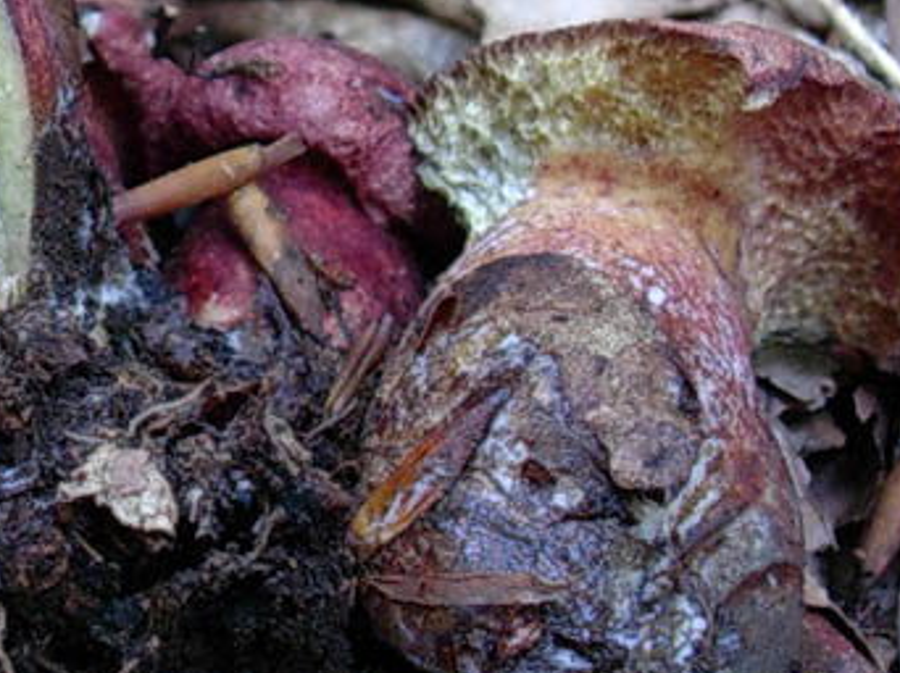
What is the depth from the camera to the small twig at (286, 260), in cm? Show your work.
Edge pixels: (236, 189), (329, 336)
Real size parallel to the image plane ≈ 2.6 cm
Size in pixels = √((329 - 236)² + (336 - 189)²) = 174 px
Focal length ≈ 2730 px
Distance from the camera = focal length · real size / size in pixels = 2730 · 2.6 / 174 = 40.8 cm
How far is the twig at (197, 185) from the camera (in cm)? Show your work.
Edge pixels: (114, 215), (305, 144)
Real size parallel to the image plane ≈ 3.0 cm
Size in pixels = √((305 - 114)² + (215 - 144)²) = 204 px
Distance from the camera = focal length · real size / size in pixels = 2730 · 3.0 / 204 = 40.1 cm
